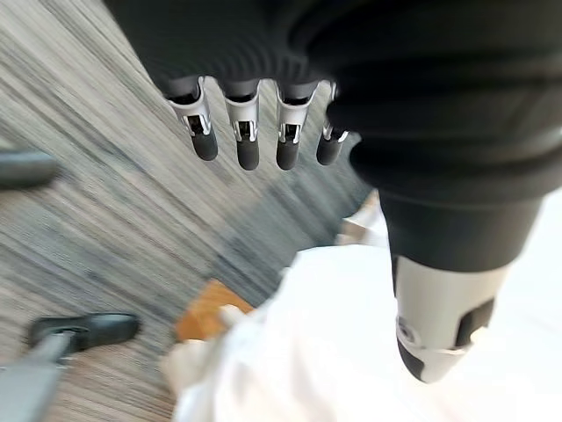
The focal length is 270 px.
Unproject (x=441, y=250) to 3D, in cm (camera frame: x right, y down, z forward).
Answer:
(3.4, 0.5, 6.1)

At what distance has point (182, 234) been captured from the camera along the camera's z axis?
61.2 cm

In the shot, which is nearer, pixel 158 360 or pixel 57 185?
pixel 57 185

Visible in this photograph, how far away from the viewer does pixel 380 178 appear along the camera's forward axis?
0.061 metres

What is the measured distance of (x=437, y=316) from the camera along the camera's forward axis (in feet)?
0.234

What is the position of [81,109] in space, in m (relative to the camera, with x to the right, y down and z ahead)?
(-0.377, -0.215, 0.504)

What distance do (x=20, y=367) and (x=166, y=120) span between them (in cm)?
46.9

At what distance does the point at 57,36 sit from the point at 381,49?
0.672 metres

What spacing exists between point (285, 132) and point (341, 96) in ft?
0.369

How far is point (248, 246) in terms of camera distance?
27.32 inches

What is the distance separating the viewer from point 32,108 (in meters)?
0.473

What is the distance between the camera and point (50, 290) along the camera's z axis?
0.506 m

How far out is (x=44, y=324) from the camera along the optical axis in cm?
48.2

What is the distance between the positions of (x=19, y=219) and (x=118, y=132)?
0.228 metres

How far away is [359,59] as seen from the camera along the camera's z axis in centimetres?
5.1

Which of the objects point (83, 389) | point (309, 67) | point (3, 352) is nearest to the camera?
point (309, 67)

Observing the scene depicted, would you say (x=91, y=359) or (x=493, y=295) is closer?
(x=493, y=295)
